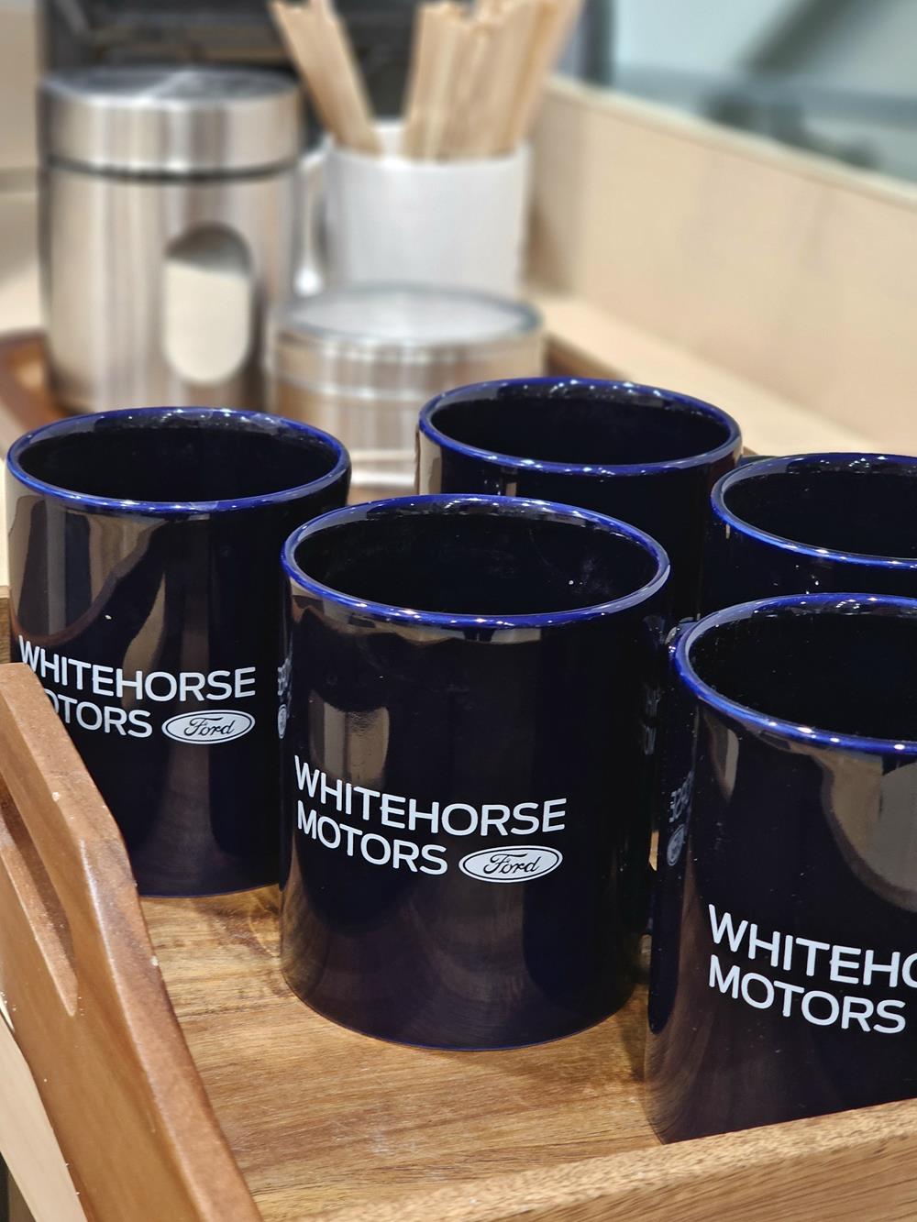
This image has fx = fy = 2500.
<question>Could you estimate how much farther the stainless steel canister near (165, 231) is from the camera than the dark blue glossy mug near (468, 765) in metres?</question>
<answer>About 0.436 m.</answer>
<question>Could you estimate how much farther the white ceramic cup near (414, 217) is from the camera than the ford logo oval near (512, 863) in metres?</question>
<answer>About 0.488 m.</answer>
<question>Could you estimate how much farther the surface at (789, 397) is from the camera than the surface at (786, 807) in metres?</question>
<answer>About 0.511 m.</answer>
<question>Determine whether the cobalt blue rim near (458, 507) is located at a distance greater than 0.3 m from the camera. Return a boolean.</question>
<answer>True</answer>
